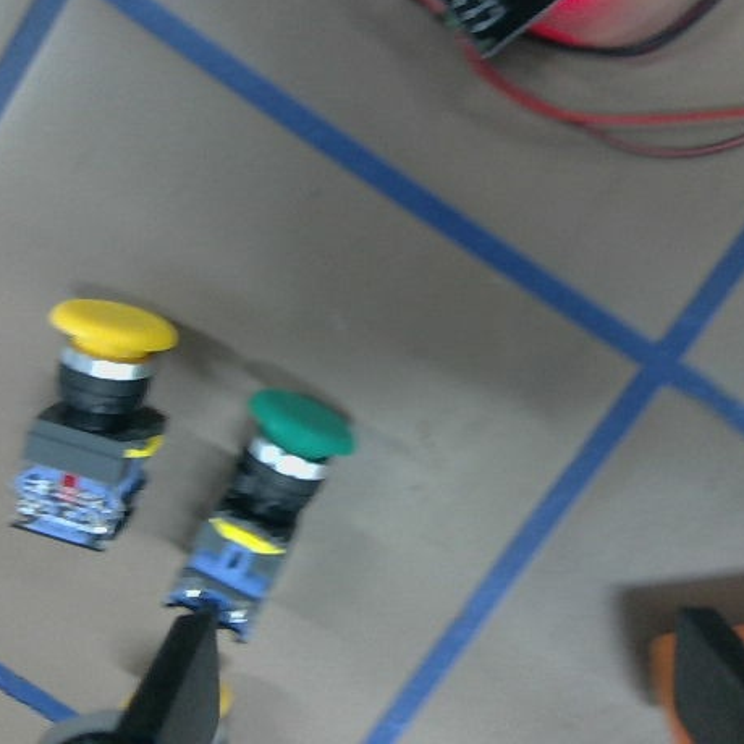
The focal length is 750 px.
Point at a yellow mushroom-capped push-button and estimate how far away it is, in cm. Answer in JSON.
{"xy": [105, 330], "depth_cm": 23.6}
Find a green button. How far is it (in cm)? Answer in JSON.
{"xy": [314, 432], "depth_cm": 24.5}
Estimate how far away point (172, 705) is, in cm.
11.5
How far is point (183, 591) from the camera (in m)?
0.242
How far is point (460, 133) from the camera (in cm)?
25.5
